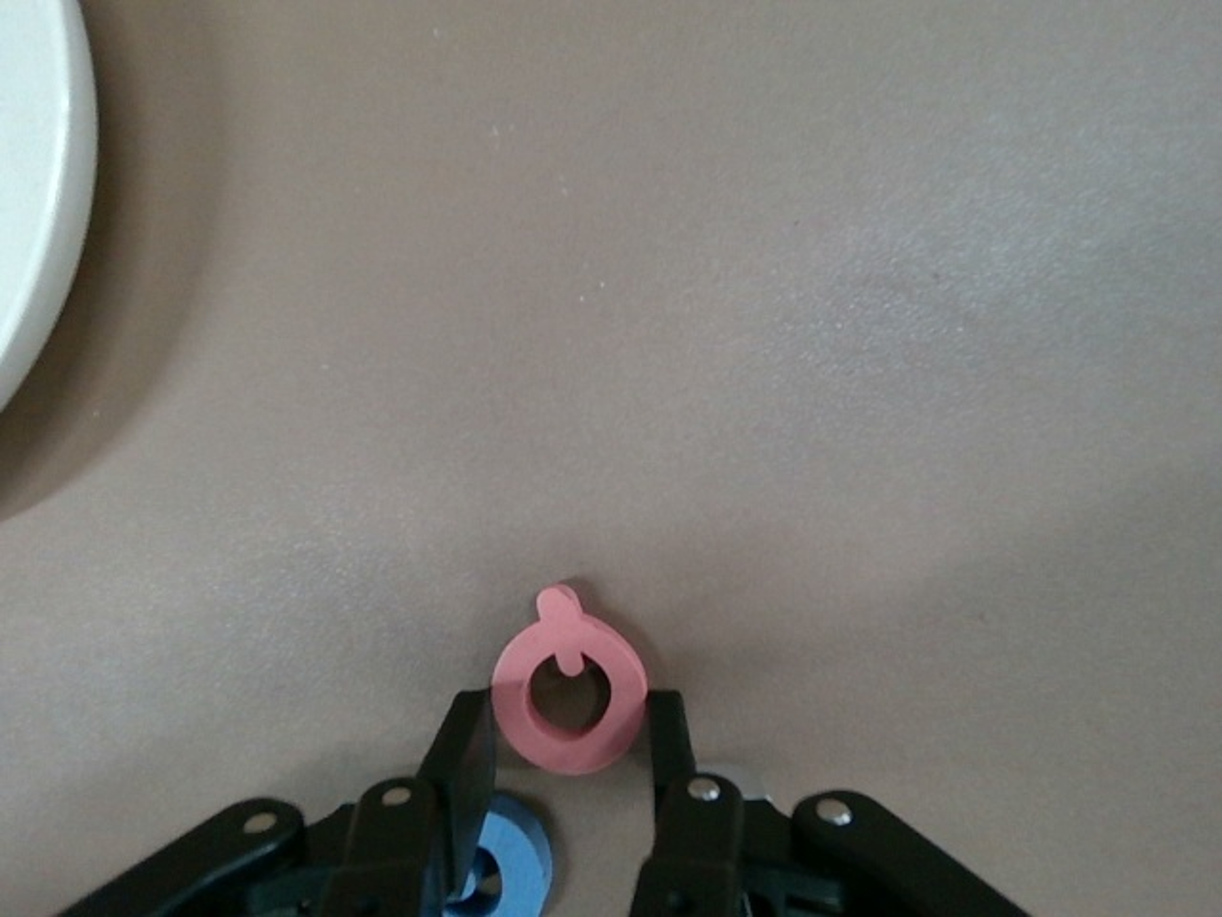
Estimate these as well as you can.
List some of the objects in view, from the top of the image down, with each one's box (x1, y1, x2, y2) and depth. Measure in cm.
white plate: [0, 0, 97, 409]; 14.5 cm
blue ring: [443, 793, 554, 917]; 15.2 cm

